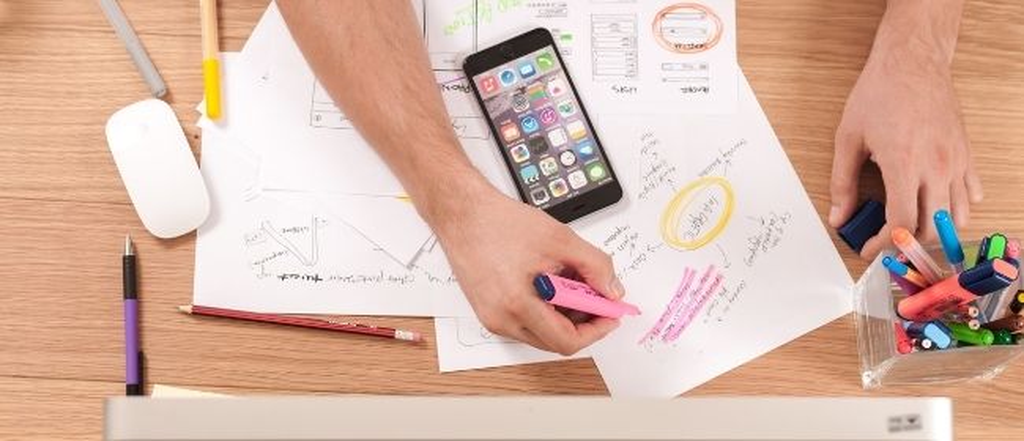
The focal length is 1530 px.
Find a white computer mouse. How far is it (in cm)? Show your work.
Location: (158, 169)
Edge pixels: (131, 104), (185, 232)
Apparent size = sqrt((185 - 131)**2 + (232 - 104)**2) = 139 px
Actual size ~ 10.3 cm
Depth = focal length * actual size / apparent size = 1530 * 10.3 / 139 = 113.4 cm
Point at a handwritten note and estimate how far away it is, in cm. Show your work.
Location: (709, 251)
Edge pixels: (700, 383), (744, 81)
Apparent size = sqrt((744 - 700)**2 + (383 - 81)**2) = 305 px
Actual size ~ 22.8 cm
Depth = focal length * actual size / apparent size = 1530 * 22.8 / 305 = 114.4 cm
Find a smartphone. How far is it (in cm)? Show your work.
Location: (542, 126)
Edge pixels: (500, 43), (588, 213)
Apparent size = sqrt((588 - 500)**2 + (213 - 43)**2) = 191 px
Actual size ~ 14.4 cm
Depth = focal length * actual size / apparent size = 1530 * 14.4 / 191 = 115.4 cm
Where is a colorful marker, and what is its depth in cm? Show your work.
Location: (957, 290)
Edge pixels: (898, 314), (1015, 268)
Apparent size = sqrt((1015 - 898)**2 + (314 - 268)**2) = 126 px
Actual size ~ 8.2 cm
Depth = focal length * actual size / apparent size = 1530 * 8.2 / 126 = 99.6 cm
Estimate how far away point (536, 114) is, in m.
1.153
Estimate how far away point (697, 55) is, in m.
1.169
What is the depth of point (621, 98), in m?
1.164
